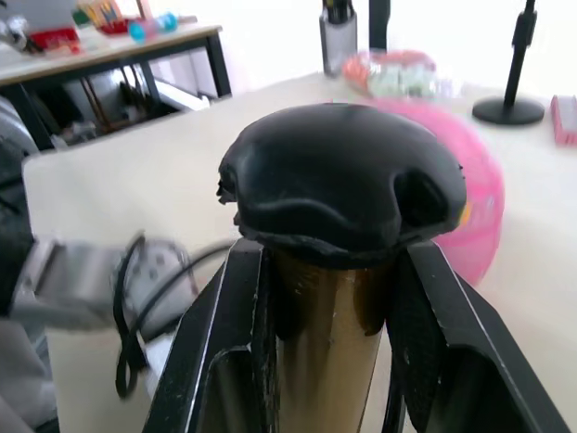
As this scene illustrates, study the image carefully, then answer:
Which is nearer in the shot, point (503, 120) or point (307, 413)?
point (307, 413)

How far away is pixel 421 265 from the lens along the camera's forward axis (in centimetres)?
7.2

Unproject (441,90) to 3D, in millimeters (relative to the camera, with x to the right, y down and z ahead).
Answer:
(260, -216, 613)

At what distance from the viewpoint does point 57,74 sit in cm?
119.7

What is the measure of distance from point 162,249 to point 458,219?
235 millimetres

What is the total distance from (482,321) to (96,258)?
0.27 metres

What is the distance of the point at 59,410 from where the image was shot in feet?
0.87

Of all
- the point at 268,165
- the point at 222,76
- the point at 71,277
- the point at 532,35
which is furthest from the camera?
the point at 222,76

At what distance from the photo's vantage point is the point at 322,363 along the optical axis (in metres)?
0.08

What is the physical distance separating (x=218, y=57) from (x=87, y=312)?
144.4 centimetres

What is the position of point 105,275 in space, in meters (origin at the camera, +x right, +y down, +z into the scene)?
(-0.130, 0.042, 0.254)

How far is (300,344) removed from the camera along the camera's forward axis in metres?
0.08

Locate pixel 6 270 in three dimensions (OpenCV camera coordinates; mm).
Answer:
(-185, 35, 233)

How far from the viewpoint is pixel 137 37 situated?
136.9 centimetres

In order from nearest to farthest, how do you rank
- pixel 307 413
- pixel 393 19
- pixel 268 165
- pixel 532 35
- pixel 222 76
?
pixel 268 165
pixel 307 413
pixel 532 35
pixel 393 19
pixel 222 76

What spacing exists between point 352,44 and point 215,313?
0.86 metres

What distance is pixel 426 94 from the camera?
24.42 inches

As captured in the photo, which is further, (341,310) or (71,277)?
(71,277)

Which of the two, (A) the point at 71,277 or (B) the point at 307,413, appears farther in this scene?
(A) the point at 71,277

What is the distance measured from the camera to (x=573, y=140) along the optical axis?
0.48 m

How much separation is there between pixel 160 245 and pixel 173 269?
0.081ft

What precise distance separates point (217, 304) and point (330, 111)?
43 millimetres

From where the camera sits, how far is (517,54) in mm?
521
